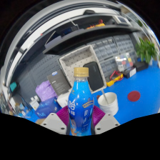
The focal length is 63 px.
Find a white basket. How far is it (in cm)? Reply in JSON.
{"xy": [77, 60], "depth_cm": 48.8}
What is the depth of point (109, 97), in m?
0.26
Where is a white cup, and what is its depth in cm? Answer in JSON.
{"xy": [108, 101], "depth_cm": 27.0}
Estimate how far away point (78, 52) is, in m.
0.45
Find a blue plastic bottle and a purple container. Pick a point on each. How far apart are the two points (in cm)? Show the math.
Blue plastic bottle: at (81, 105), depth ≈ 9.2 cm
Purple container: at (46, 91), depth ≈ 50.0 cm
Gap in the image plane ≈ 31.9 cm
Depth gap = 50.0 - 9.2 = 40.8 cm
Total distance = √(gap in the image plane² + depth gap²) = √(31.9² + 40.8²) = 51.8 cm
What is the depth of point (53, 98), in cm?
47.9
